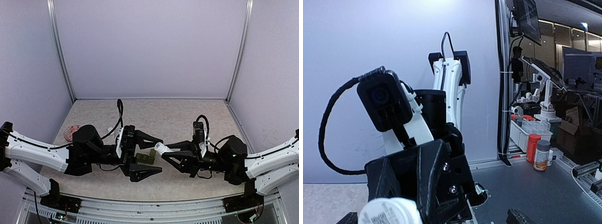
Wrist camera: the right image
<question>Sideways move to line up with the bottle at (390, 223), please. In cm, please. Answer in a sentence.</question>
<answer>My estimate is 1.9cm to the left.</answer>
